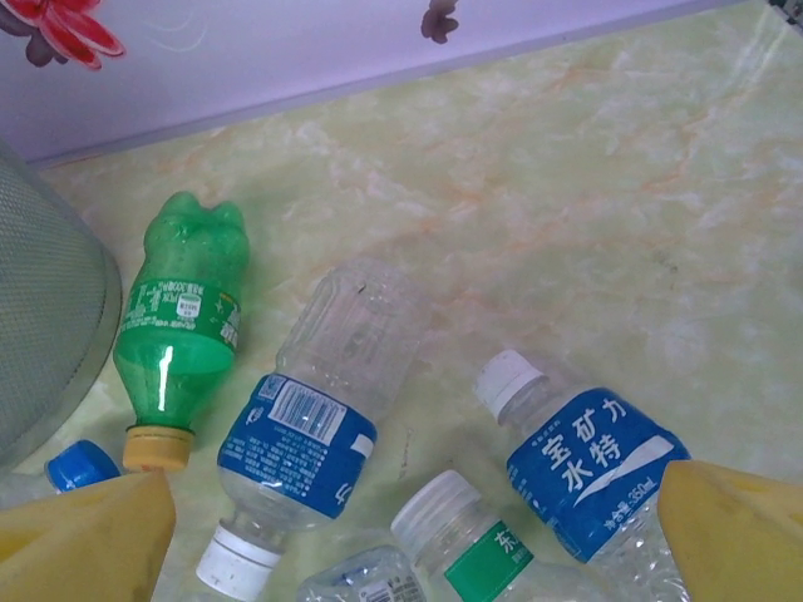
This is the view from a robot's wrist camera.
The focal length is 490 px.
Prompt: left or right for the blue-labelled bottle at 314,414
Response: left

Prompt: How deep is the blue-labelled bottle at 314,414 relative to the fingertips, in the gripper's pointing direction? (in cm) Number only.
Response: 10.2

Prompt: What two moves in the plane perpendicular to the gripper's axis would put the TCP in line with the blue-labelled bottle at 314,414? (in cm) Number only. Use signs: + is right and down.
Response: (-4.1, 6.1)

